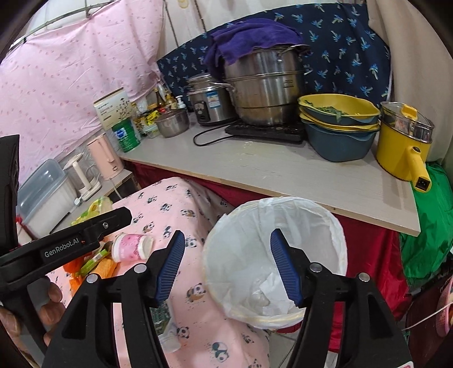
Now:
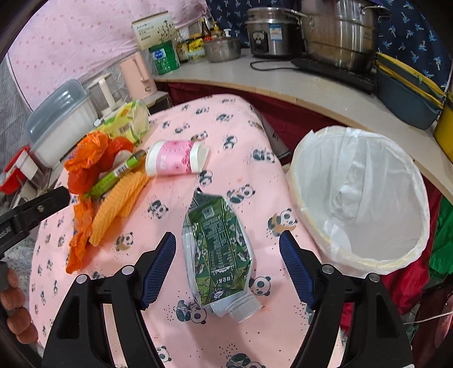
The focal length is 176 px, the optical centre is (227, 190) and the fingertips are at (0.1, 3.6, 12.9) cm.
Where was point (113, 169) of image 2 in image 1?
[93, 257]
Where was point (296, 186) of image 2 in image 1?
[204, 267]
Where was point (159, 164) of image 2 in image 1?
[120, 255]
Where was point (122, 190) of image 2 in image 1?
[101, 270]
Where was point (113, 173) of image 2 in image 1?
[93, 259]
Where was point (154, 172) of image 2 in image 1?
[118, 260]
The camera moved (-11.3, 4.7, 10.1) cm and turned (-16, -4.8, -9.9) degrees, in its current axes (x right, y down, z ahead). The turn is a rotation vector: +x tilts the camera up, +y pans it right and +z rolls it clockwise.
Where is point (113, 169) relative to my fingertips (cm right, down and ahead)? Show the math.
In image 1: (93, 257)
Lens distortion: too large to triangulate
Depth by eye ≈ 26.1 cm
Right of the camera ≈ -20.0 cm
Down from the camera ≈ -3.6 cm
Offset = (right, down, depth) − fingertips = (-20.0, -3.6, 26.1) − (0.1, 3.6, 12.9) = (-20.1, -7.2, 13.2) cm
If I closed now, would that point be between the fingertips? no
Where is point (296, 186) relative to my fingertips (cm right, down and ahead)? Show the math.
In image 1: (204, 267)
Lens distortion: too large to triangulate
Depth by eye ≈ 20.3 cm
Right of the camera ≈ 8.4 cm
Down from the camera ≈ -0.4 cm
Offset = (right, down, depth) − fingertips = (8.4, -0.4, 20.3) − (0.1, 3.6, 12.9) = (8.3, -4.0, 7.4) cm
If I closed now, would that point be between the fingertips? no
